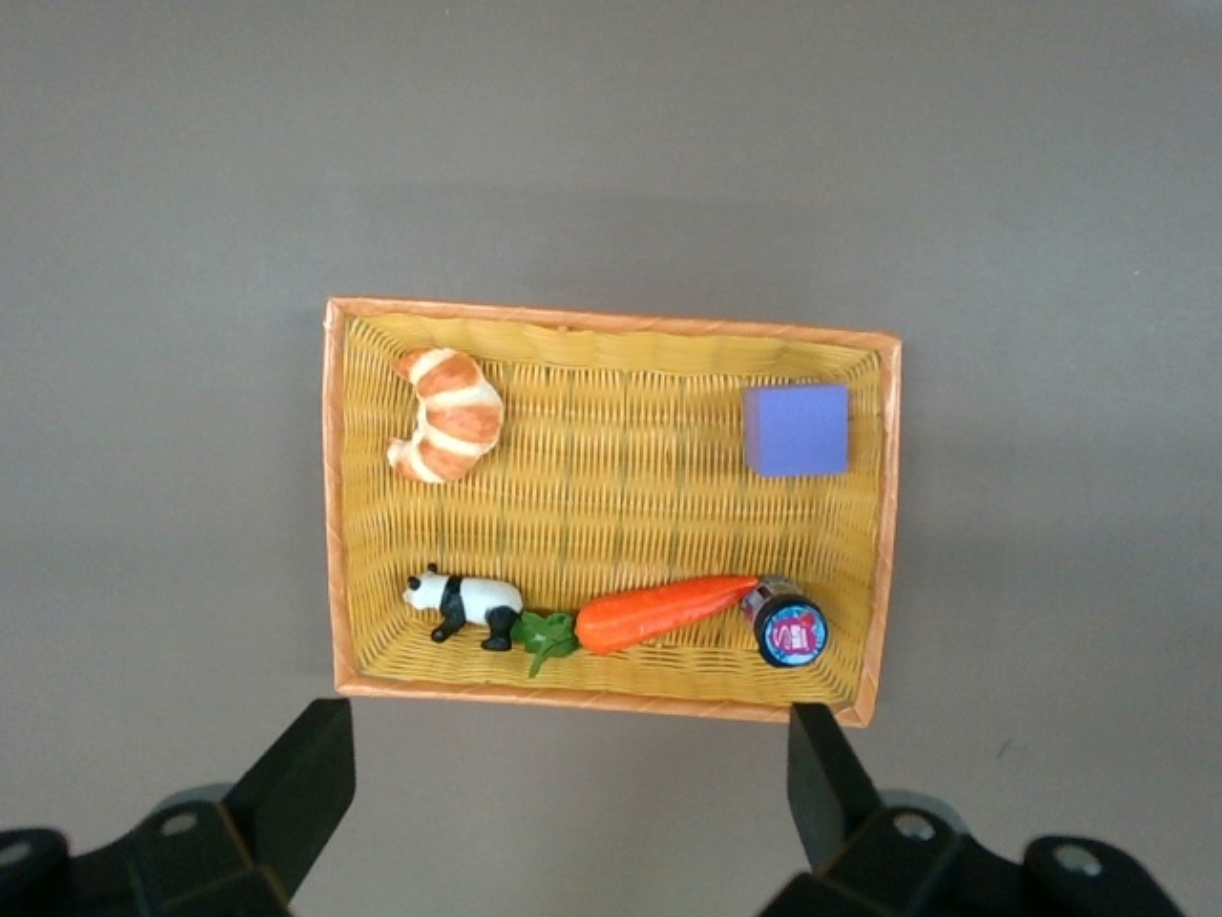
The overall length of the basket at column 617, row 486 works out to 39.5 cm.
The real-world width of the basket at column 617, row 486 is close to 27.6 cm.
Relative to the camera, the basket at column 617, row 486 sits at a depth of 57.5 cm.
